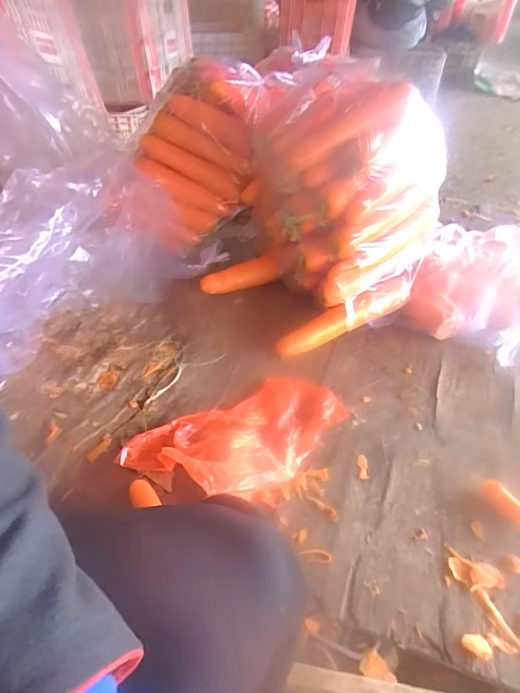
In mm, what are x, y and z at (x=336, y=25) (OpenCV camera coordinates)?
(387, -1621, 2365)

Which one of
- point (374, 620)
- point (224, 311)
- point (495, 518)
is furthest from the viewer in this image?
point (224, 311)

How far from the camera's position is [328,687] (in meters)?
0.414

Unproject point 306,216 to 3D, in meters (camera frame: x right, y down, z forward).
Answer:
(0.065, -0.182, 0.659)

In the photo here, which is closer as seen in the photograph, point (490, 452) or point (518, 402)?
point (490, 452)

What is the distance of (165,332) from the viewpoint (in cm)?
72.3

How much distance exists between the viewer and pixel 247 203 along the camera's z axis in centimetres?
79.3

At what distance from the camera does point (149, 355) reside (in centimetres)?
68.9

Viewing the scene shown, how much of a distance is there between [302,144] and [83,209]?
319 mm

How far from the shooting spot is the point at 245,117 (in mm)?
751

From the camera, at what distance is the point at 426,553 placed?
0.499 metres

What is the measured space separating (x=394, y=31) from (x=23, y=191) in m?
2.489

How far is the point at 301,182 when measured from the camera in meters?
0.660

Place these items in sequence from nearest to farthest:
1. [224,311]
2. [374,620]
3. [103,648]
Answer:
[103,648] < [374,620] < [224,311]

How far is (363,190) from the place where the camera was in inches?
25.22

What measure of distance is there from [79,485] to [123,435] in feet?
0.256

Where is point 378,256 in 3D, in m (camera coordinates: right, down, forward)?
(0.172, -0.130, 0.679)

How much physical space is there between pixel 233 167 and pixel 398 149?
0.277 metres

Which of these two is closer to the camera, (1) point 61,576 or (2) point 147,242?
(1) point 61,576

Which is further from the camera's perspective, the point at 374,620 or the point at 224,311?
the point at 224,311

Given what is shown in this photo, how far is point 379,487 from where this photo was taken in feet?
1.824

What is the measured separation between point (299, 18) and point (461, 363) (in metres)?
2.173
